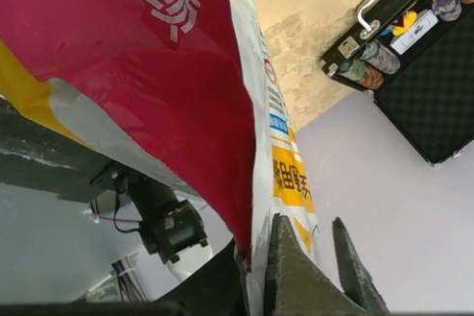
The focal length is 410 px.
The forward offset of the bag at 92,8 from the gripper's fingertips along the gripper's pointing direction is 5.0 centimeters.
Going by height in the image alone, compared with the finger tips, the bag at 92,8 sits higher.
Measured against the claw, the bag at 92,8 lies left.
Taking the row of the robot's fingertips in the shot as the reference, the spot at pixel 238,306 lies below it.
